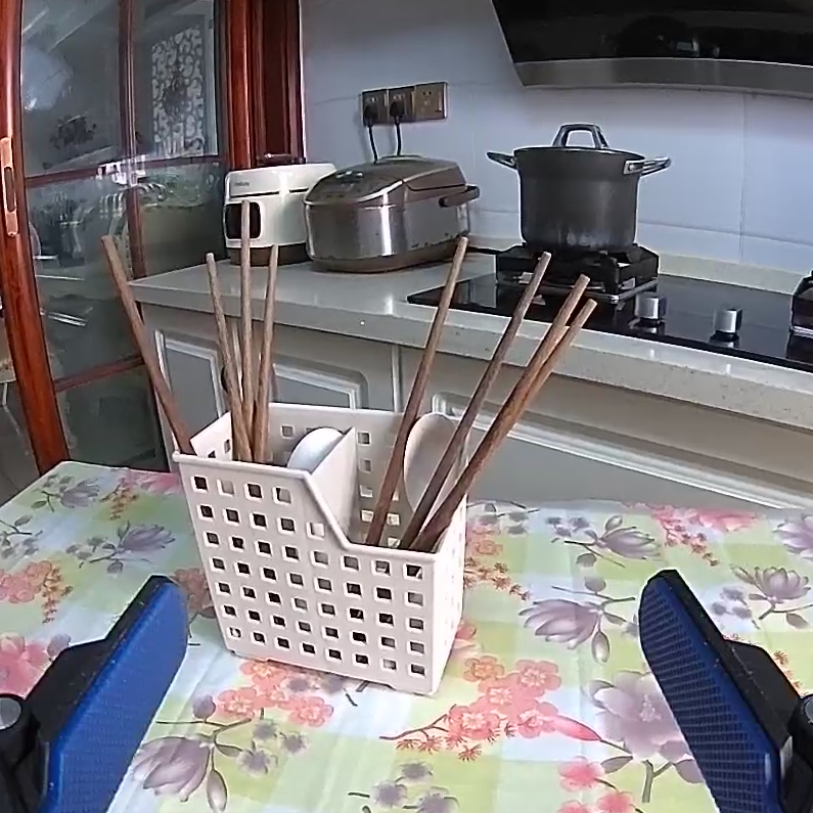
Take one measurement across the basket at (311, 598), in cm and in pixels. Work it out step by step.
Actual size ≈ 16.1 cm
Opposite edges: (306, 668), (327, 408)
Apparent size = √((327 - 306)² + (668 - 408)²) = 261 px
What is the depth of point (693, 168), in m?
1.055
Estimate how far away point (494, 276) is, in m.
1.045
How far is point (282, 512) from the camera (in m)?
0.319
